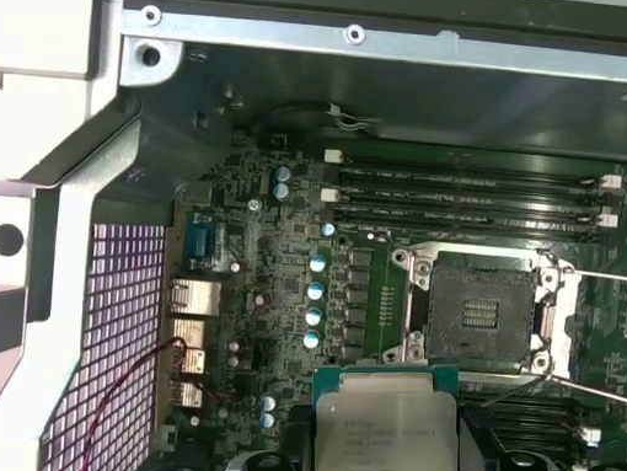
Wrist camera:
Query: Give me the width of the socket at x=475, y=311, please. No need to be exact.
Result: 6 cm
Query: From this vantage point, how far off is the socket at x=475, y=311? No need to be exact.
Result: 27 cm
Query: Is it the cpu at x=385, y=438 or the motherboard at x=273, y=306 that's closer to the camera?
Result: the cpu
